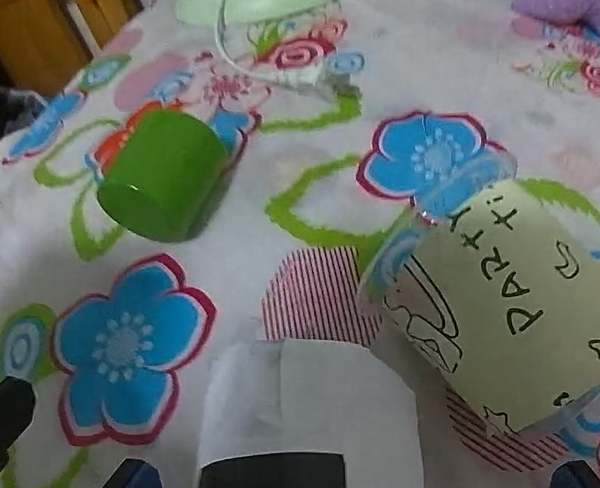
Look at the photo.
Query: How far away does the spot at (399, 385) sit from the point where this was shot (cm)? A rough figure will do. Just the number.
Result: 13
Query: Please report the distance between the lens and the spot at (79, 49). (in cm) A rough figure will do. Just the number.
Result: 69
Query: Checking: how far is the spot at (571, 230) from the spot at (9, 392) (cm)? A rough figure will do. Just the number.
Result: 23
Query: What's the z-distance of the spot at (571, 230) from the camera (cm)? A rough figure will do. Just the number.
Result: 19
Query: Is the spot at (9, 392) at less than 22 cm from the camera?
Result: yes
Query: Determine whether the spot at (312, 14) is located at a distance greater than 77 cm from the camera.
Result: no
